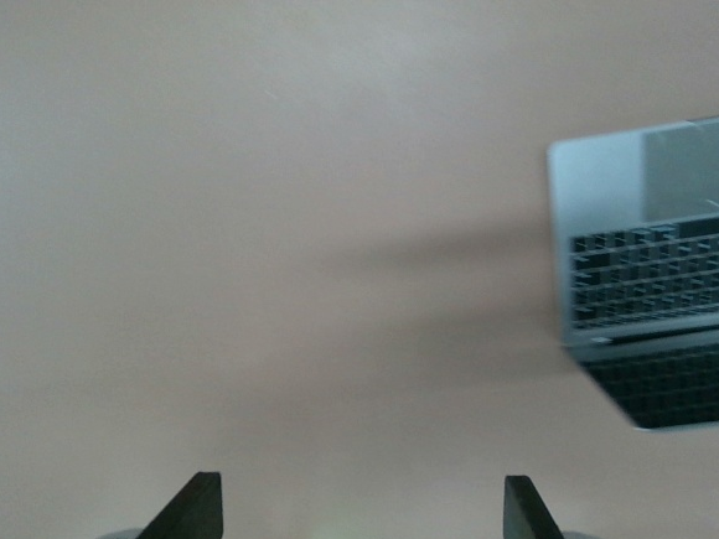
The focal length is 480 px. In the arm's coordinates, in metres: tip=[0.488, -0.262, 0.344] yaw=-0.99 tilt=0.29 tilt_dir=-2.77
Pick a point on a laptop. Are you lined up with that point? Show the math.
Laptop: at (678, 297)
Going straight down, the gripper lands at: (405, 240)
Error right in the picture ≈ 0.277 m
Error up in the picture ≈ -0.057 m
Picture right, in the arm's axes = (cos(yaw), sin(yaw)) = (cos(-0.99), sin(-0.99)) = (0.549, -0.836)
Picture up, in the arm's axes = (-sin(yaw), cos(yaw)) = (0.836, 0.549)
Move = error right * picture right + error up * picture up = 0.277 * (0.549, -0.836) + (-0.057) * (0.836, 0.549) = (0.104, -0.263) m
Target = tip + move = (0.488, -0.262) + (0.104, -0.263) = (0.592, -0.525) m
Length of the move = sqrt(0.104^2 + (-0.263)^2) = 0.283 m
Lined up (within 0.02 m)? 0.283 >= 0.02, so no
